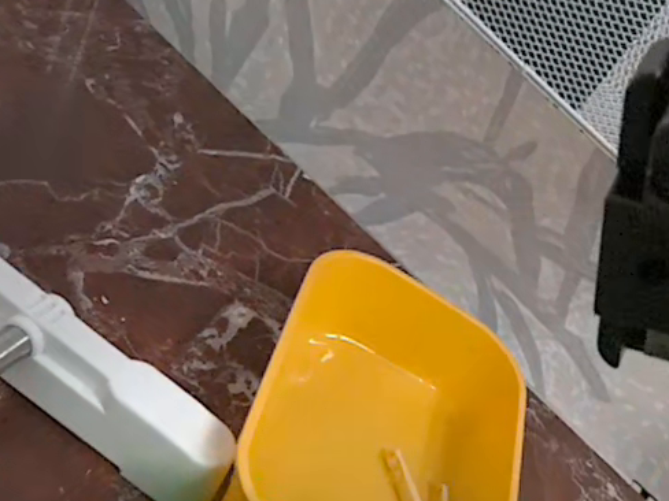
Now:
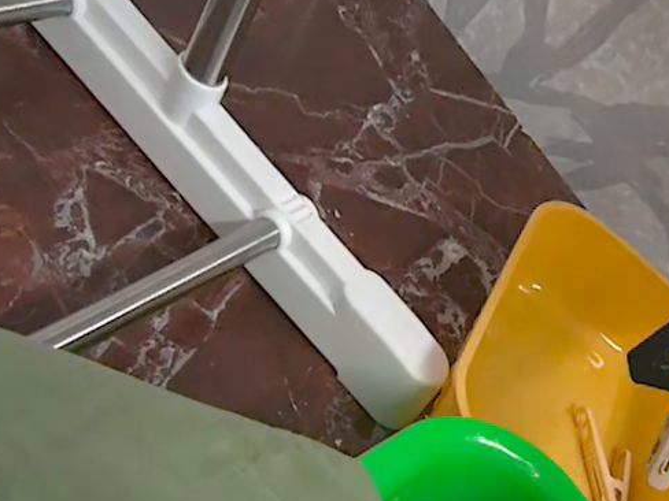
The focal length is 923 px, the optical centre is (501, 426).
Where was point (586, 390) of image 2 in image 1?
[393, 432]
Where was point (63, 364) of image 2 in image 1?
out of view
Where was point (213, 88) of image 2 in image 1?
out of view
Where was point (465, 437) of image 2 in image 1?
out of view
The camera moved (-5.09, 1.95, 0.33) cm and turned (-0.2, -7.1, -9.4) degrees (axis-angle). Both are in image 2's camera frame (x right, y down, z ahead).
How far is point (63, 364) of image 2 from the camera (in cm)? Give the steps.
Same point in image 1: out of view, so can't triangulate
Estimated depth ≈ 33.4 cm
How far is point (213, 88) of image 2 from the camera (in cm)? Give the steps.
Same point in image 1: out of view, so can't triangulate
Estimated depth ≈ 47.8 cm
